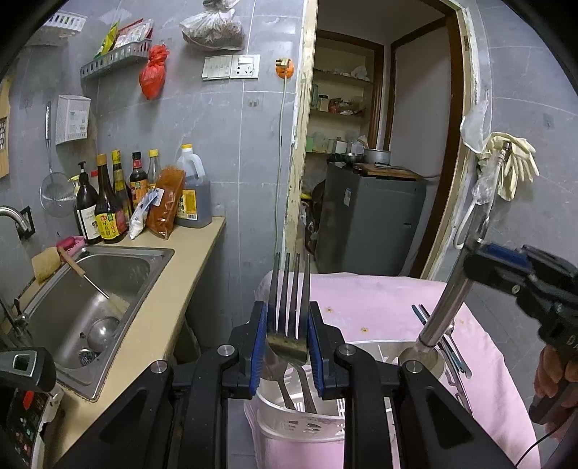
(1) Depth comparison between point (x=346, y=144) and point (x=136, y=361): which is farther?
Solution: Of point (x=346, y=144) and point (x=136, y=361), the one farther from the camera is point (x=346, y=144).
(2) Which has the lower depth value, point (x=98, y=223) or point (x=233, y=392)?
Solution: For point (x=98, y=223) versus point (x=233, y=392), closer to the camera is point (x=233, y=392).
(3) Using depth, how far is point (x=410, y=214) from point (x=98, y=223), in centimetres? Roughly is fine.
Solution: Measured in 3D, the distance from point (x=410, y=214) to point (x=98, y=223) is 146 centimeters.
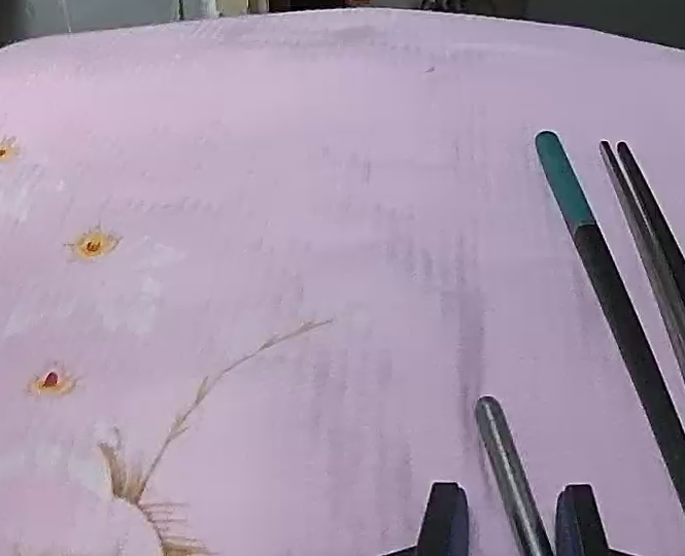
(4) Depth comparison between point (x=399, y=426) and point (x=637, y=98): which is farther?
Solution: Of point (x=399, y=426) and point (x=637, y=98), the one farther from the camera is point (x=637, y=98).
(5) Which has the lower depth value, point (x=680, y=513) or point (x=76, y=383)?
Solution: For point (x=680, y=513) versus point (x=76, y=383), closer to the camera is point (x=680, y=513).
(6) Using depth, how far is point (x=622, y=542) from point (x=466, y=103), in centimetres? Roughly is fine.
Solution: Measured in 3D, the distance from point (x=622, y=542) to point (x=466, y=103) is 16 centimeters.
